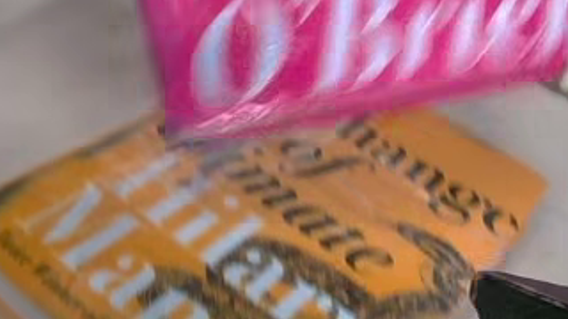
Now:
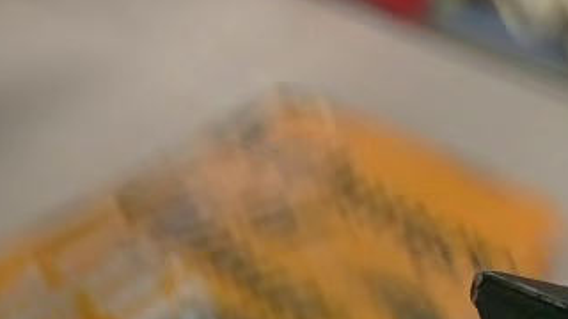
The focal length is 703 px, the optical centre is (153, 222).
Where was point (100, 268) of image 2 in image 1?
[137, 174]
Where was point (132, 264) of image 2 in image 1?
[169, 173]
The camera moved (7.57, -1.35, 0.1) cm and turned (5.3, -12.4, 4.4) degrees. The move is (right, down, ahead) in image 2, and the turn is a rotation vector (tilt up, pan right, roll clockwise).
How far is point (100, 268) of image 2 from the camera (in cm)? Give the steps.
In image 1: (137, 174)
Lens distortion: small
With the camera's turn undone = (137, 174) rotated by (-5.3, 12.4, -4.4) degrees = (290, 234)
Disparity in x = 290 - 100 = 190 px
Pixels from centre = 290 - 153 = 137 px
Depth = (focal length * move right - pixels from centre * move ahead) / disparity = (703 * 7.57 - 137 * 0.1) / 190 = (5321.71 - 13.7) / 190 = 5308.01 / 190 = 27.9 cm
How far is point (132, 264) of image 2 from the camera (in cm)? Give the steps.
In image 1: (169, 173)
Lens distortion: small
With the camera's turn undone = (169, 173) rotated by (-5.3, 12.4, -4.4) degrees = (323, 231)
Disparity in x = 323 - 132 = 191 px
Pixels from centre = 323 - 153 = 170 px
Depth = (focal length * move right - pixels from centre * move ahead) / disparity = (703 * 7.57 - 170 * 0.1) / 191 = (5321.71 - 17) / 191 = 5304.71 / 191 = 27.8 cm
